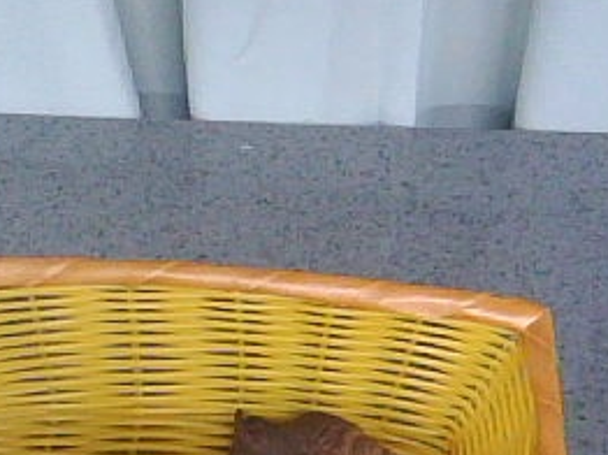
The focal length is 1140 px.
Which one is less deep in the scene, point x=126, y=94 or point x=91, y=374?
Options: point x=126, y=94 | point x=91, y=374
point x=91, y=374
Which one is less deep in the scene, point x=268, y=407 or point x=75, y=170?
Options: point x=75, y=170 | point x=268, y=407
point x=268, y=407
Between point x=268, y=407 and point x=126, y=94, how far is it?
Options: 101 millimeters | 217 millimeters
217 millimeters
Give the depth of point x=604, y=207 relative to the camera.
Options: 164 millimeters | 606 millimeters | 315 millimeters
606 millimeters
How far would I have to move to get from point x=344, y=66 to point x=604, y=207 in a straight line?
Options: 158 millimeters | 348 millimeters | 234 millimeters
158 millimeters
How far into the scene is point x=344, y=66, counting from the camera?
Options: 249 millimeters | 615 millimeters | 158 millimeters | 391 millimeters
615 millimeters
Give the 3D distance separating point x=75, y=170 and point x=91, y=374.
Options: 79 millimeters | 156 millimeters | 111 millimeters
156 millimeters
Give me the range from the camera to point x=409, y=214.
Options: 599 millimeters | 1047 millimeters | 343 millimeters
599 millimeters
